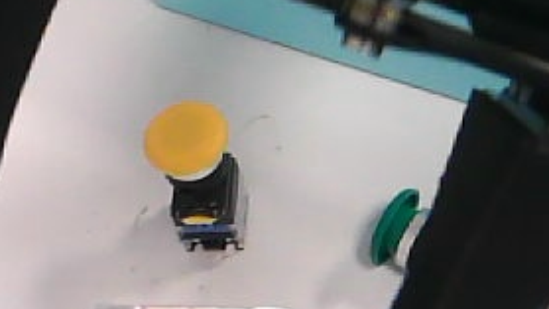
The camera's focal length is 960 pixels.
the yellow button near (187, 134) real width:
0.036 m
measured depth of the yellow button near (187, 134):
0.410 m
